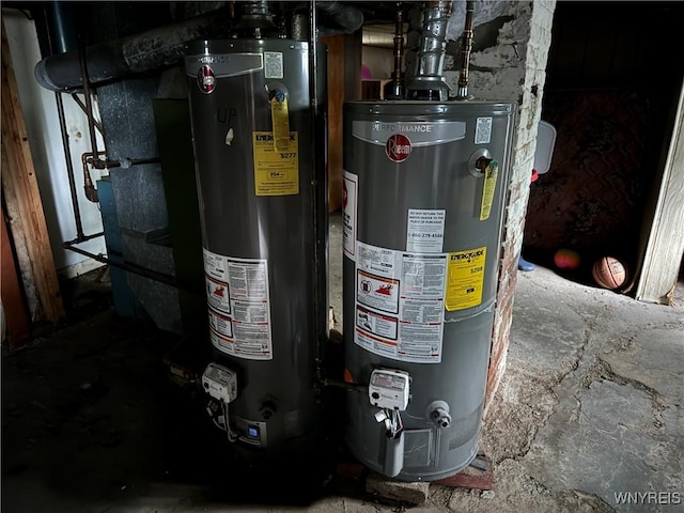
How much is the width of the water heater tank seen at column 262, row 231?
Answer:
I'd put it at 0.38 m.
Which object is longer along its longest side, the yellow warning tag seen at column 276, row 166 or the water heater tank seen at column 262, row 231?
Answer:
The water heater tank is the bigger object.
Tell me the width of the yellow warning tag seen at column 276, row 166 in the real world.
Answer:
Probably around 0.13 m.
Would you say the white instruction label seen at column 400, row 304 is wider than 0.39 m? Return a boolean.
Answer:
false
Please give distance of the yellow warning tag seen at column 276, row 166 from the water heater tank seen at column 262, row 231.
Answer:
About 0.20 m, straight-line.
